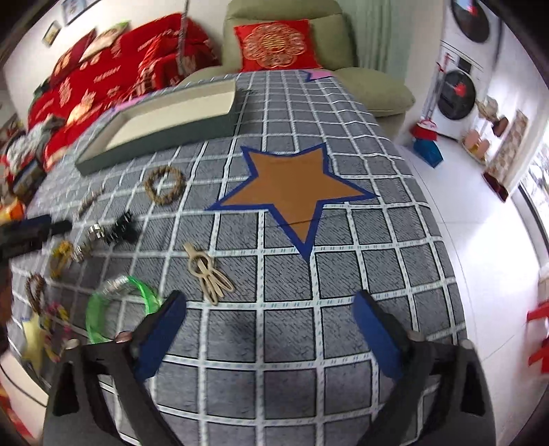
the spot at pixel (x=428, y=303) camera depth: 12.4 centimeters.
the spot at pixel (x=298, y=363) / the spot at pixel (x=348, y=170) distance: 18.7 centimeters.
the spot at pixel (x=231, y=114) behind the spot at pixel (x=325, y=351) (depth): 11.4 centimeters.
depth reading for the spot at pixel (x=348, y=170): 20.6 centimeters.
